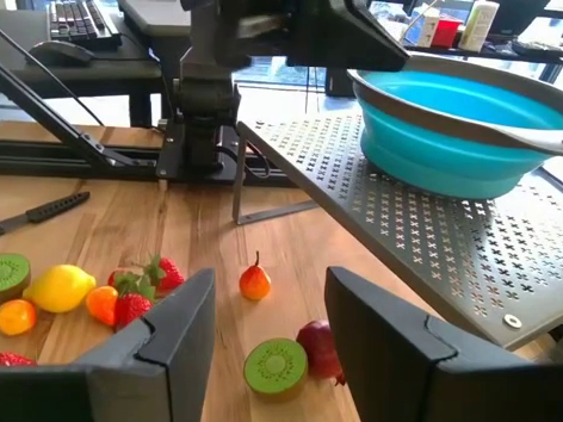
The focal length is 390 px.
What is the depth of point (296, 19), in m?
0.267
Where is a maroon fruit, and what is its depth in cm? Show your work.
Position in the image: (321, 349)
Endpoints: (311, 322), (326, 379)
Apparent size = √((326 - 311)² + (379 - 322)²) = 59 px
True size ≈ 4.6 cm
Depth = focal length × true size / apparent size = 390 × 4.6 / 59 = 30.4 cm
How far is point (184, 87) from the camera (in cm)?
48.9
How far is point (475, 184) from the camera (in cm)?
29.7
